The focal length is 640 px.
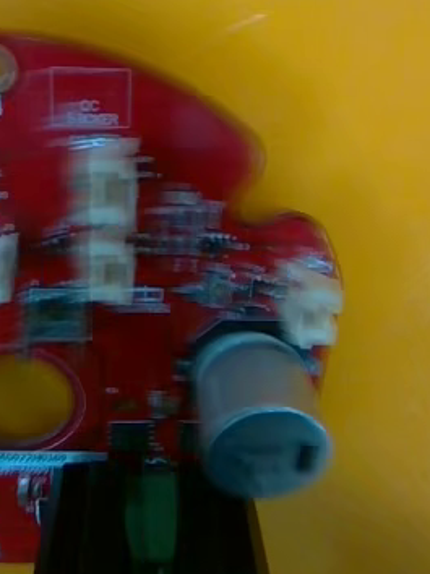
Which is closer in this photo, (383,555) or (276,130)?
(276,130)

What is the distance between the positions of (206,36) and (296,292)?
3.7cm

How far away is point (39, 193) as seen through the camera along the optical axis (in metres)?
0.08

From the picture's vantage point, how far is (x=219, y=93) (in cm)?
8.6

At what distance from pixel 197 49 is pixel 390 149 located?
0.03 m

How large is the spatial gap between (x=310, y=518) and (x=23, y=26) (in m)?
0.09

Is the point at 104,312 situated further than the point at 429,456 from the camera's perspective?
No

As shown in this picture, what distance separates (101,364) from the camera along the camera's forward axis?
0.09 meters

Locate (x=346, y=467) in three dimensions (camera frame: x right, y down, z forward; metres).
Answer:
(0.021, 0.029, 0.113)

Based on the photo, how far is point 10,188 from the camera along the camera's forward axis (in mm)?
79

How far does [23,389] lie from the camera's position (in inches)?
3.77

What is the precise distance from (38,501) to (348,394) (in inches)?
2.03

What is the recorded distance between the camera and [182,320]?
90 mm

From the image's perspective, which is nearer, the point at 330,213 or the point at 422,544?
the point at 330,213

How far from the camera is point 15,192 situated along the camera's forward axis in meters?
0.08

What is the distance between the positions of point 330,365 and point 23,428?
0.158 ft

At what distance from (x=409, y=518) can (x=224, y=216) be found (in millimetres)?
66

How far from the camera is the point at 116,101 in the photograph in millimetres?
77

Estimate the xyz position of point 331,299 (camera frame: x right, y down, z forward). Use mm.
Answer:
(16, 1, 90)

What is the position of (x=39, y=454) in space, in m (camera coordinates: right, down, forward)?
(-0.027, 0.025, 0.100)

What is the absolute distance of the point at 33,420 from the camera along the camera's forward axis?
98 mm
